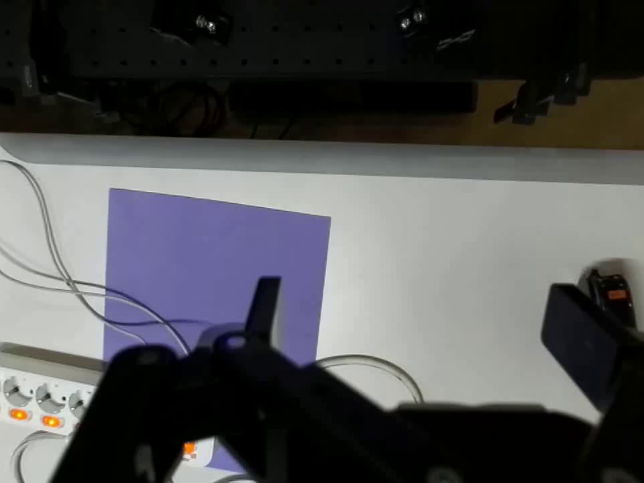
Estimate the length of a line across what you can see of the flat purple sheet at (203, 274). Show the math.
Physical size ≈ 26.0 cm
Endpoints: (106, 263), (323, 288)
Size in pixels = √((323 − 106)² + (288 − 263)²) = 218 px
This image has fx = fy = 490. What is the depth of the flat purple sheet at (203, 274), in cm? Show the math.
Depth = focal length × physical size / size in pixels = 490 × 26.0 / 218 = 58.4 cm
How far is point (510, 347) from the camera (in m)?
0.549
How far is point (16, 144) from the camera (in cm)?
57.9
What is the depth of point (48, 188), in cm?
57.8
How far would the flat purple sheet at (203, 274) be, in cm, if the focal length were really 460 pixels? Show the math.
Depth = focal length × physical size / size in pixels = 460 × 26.0 / 218 = 54.9 cm
